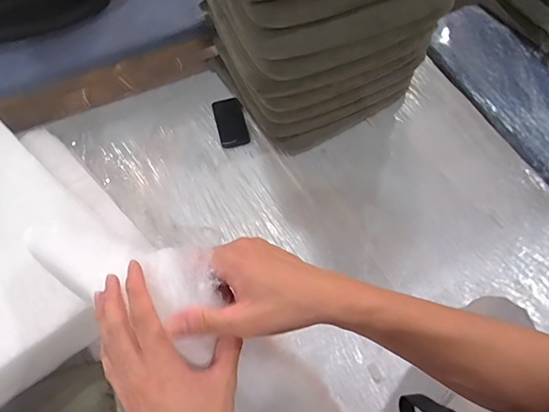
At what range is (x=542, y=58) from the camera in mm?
1188

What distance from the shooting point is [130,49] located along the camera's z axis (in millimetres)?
1218

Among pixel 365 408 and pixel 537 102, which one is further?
pixel 537 102

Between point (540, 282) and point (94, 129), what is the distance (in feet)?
3.892

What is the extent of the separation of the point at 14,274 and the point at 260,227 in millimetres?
521

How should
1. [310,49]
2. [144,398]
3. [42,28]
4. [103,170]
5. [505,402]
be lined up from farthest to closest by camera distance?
[42,28] → [103,170] → [310,49] → [505,402] → [144,398]

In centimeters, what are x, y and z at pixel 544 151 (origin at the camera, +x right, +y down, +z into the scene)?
(68.9, -13.8, 105.4)

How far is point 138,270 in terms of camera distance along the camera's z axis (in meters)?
0.359

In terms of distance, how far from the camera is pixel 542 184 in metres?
1.026

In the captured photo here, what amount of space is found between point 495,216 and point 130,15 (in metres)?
1.117

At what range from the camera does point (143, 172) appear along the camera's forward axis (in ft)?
3.592

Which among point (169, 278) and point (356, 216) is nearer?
point (169, 278)

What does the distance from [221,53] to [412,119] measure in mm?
563

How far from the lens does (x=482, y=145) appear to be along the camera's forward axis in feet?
3.633

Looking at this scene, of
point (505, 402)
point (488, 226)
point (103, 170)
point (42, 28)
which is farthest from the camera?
point (42, 28)

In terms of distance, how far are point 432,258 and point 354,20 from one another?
1.818 feet

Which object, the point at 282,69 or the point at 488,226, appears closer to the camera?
the point at 282,69

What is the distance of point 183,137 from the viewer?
3.781ft

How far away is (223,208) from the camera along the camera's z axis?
1.043 metres

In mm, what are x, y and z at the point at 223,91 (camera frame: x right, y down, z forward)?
(-149, -337, 1215)

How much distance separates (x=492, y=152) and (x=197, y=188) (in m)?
0.781

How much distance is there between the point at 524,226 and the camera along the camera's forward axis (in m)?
0.983

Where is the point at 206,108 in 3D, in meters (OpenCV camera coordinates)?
(-0.195, -0.283, 1.195)
